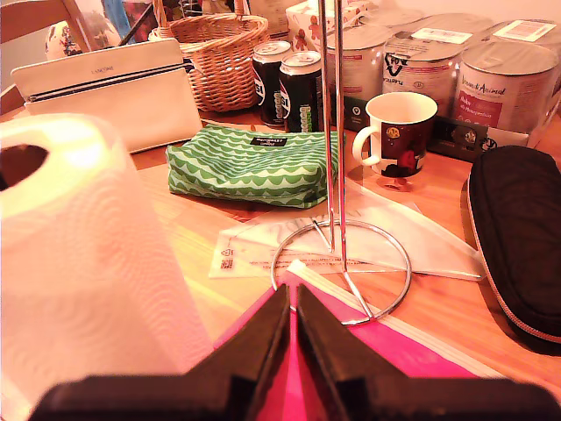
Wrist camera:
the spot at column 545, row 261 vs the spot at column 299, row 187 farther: the spot at column 299, row 187
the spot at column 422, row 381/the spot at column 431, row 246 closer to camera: the spot at column 422, row 381
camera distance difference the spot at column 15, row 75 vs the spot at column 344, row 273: 4.4 inches
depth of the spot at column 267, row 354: 3.4 inches
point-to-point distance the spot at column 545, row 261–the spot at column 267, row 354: 12.5 inches
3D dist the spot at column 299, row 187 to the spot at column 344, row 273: 4.4 inches
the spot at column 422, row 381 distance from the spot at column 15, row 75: 23.7 inches
